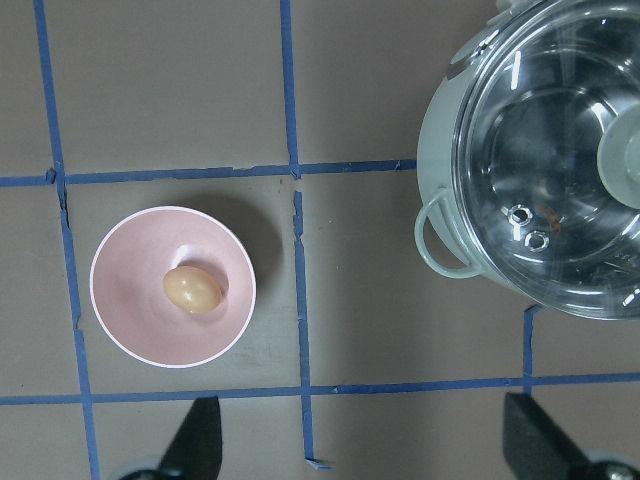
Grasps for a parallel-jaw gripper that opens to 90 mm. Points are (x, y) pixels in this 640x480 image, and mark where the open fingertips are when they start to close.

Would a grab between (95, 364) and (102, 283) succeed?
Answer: No

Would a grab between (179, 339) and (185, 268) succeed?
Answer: No

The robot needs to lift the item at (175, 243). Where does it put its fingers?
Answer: [[125, 210], [172, 267]]

